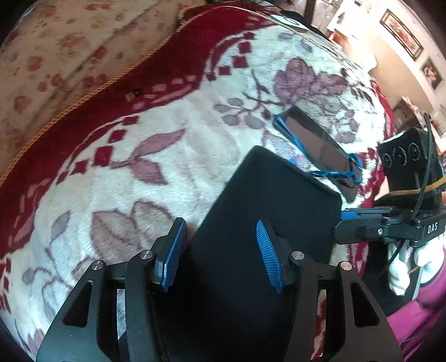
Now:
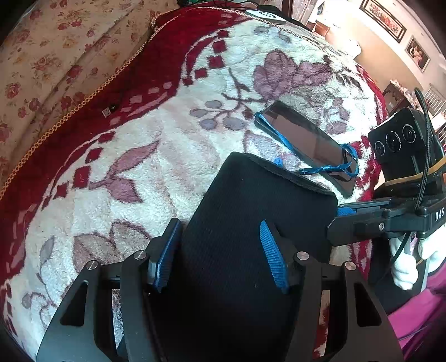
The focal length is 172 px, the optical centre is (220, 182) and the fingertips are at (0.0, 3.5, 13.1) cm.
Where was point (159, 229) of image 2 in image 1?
[182, 210]
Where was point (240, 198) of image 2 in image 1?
[260, 189]
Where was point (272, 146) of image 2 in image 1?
[288, 147]
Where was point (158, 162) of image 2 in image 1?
[184, 149]
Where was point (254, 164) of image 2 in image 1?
[275, 159]
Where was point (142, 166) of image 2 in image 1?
[167, 151]
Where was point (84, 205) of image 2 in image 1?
[106, 182]
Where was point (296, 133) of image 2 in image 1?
[309, 138]
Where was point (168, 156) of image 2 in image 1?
[193, 144]
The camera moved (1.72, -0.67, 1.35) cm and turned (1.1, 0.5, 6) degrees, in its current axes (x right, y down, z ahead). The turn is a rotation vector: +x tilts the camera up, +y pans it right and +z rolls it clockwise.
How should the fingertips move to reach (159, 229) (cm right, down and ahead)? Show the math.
Same point in image 1: (182, 210)
Lens distortion: too large to triangulate
Estimated depth ≈ 12.0 cm
Right of the camera ≈ -4.6 cm
Down from the camera ≈ 3.5 cm
Offset = (right, down, depth) − fingertips = (-4.6, 3.5, 12.0) − (0.0, 3.5, 13.1) = (-4.6, 0.0, -1.1) cm
Would closing now pinch that exact spot? maybe
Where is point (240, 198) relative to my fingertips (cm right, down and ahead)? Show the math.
Same point in image 1: (260, 189)
Lens distortion: small
Without the rotation = (260, 189) rotated by (-1.1, -0.5, -6) degrees = (259, 188)
Disparity in x = 259 − 240 = 19 px
Pixels from centre = 259 − 220 = 39 px
Depth = (focal length × move right − pixels from centre × move ahead) ÷ disparity = (172 × 1.72 − 39 × 1.35) ÷ 19 = (295.84 − 52.65) ÷ 19 = 243.19 ÷ 19 = 12.8 cm
Right of the camera = (x − centre x) × depth ÷ focal length = (240 − 220) × 12.8 ÷ 172 = 1.5 cm
Down from the camera = (y − centre y) × depth ÷ focal length = (198 − 182) × 12.8 ÷ 172 = 1.2 cm
Offset = (right, down, depth) − fingertips = (1.5, 1.2, 12.8) − (0.0, 3.5, 13.1) = (1.5, -2.3, -0.3) cm
Would closing now pinch that exact spot? no
